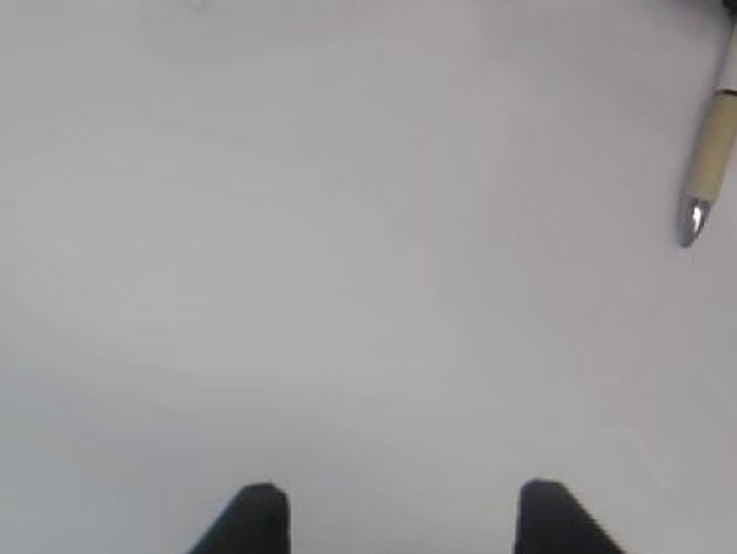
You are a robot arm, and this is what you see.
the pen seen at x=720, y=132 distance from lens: 32.4 centimeters.
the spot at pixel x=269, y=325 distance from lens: 31.0 centimeters.
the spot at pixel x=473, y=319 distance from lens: 31.8 centimeters.
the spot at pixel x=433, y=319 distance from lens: 31.6 centimeters.
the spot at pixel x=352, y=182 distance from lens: 31.9 centimeters.
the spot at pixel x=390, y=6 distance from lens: 32.8 centimeters.
